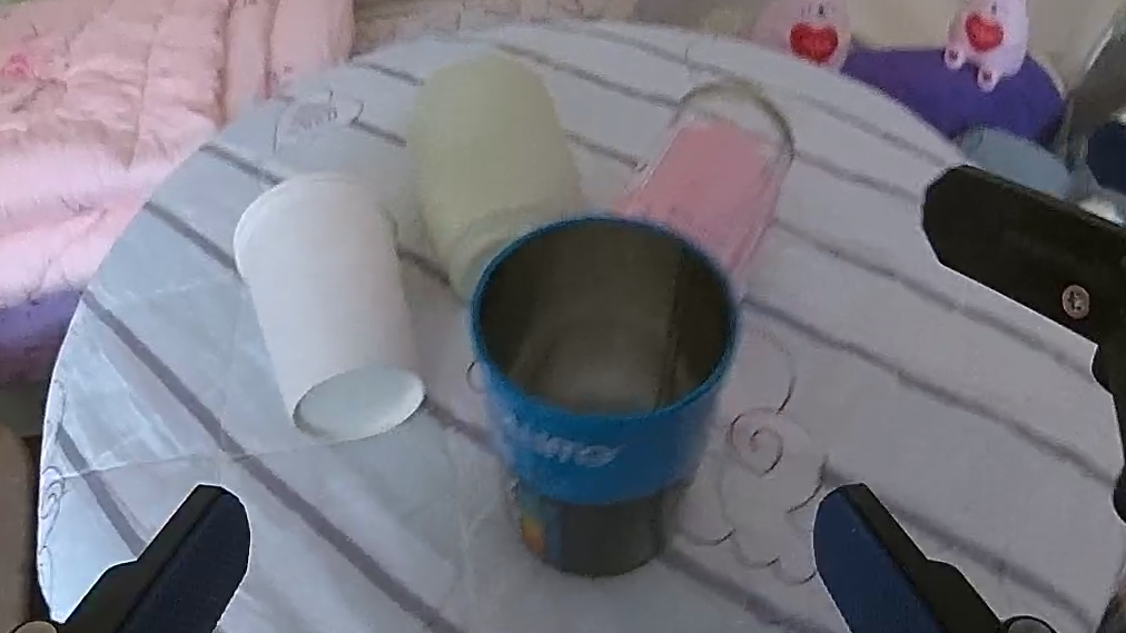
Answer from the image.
[request] I need the blue cup near 606,327 at the white paper cup near 316,257. Do I move it left or right in the picture?
[reply] Left
[request] Does the white paper cup near 316,257 have a width larger than 5 inches? (Y/N)
[reply] N
